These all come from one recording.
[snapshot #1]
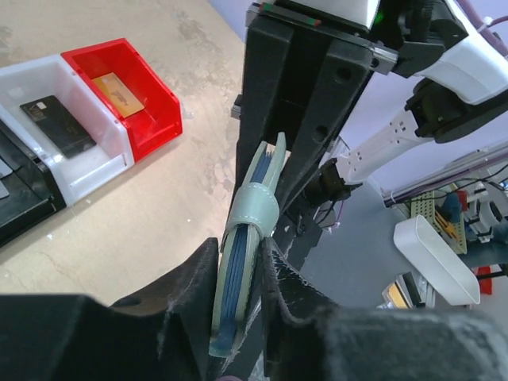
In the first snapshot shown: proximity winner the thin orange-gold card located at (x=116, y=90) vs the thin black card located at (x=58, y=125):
thin black card
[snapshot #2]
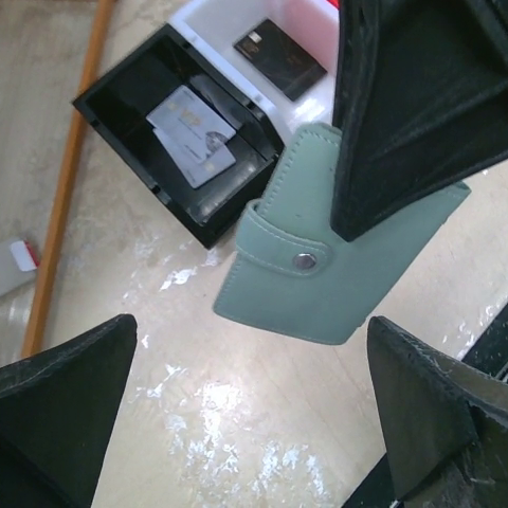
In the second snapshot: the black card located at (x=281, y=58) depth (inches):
18.0
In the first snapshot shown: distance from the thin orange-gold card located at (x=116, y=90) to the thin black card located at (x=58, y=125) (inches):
5.1
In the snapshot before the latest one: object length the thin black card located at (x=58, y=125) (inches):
4.0
